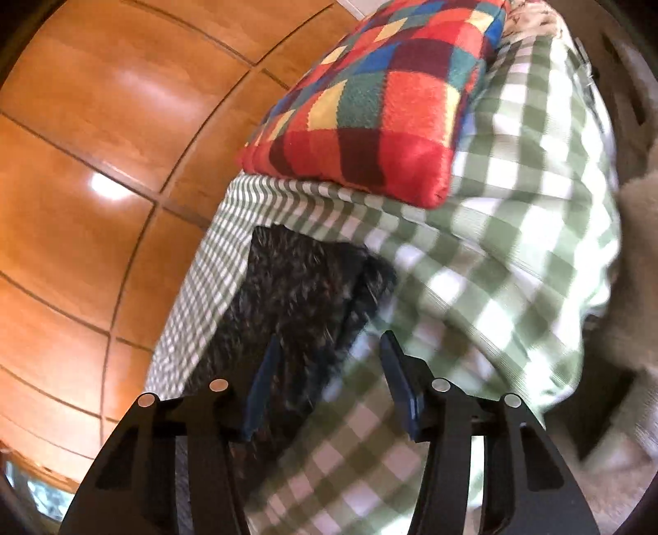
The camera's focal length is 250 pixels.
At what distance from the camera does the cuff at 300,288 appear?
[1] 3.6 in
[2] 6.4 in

[2]

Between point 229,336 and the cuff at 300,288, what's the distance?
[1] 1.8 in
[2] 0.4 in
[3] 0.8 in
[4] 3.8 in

[4]

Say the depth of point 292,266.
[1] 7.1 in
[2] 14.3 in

[1]

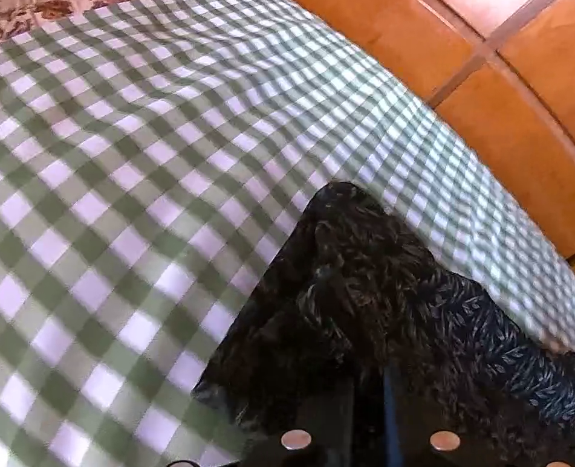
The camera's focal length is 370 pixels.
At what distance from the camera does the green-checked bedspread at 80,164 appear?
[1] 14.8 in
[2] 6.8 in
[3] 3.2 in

[2]

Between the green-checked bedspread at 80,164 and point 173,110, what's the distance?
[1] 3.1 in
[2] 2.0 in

[1]

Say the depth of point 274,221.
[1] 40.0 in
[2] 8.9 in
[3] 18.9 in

[2]

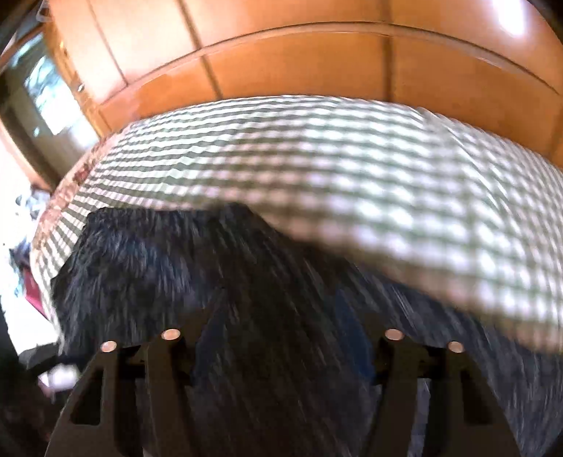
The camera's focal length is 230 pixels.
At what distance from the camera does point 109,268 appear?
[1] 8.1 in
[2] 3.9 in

[1]

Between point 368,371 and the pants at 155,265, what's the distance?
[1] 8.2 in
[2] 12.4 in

[1]

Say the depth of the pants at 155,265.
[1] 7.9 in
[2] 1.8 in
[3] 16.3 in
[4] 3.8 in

[1]

